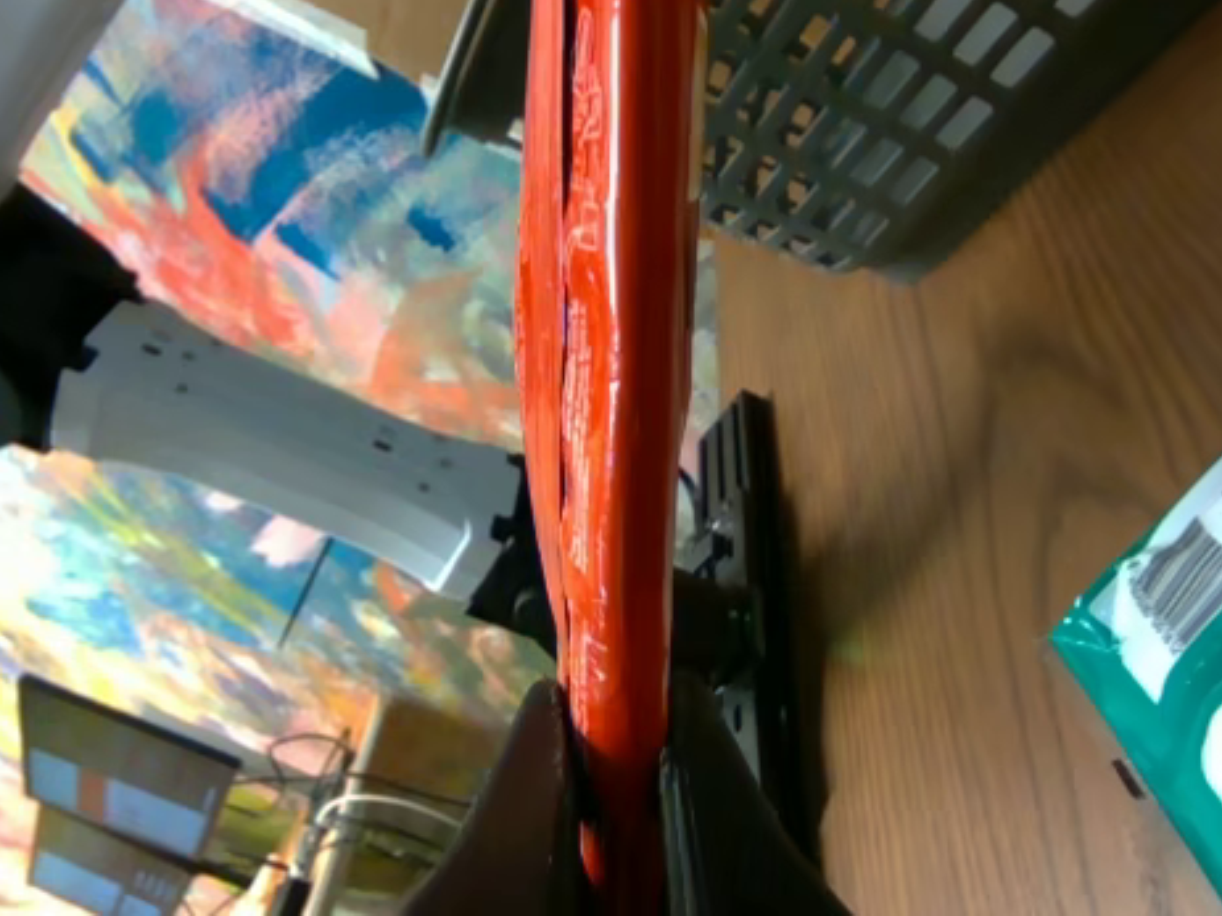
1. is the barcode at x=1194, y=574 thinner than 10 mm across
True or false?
False
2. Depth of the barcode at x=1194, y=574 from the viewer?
234 mm
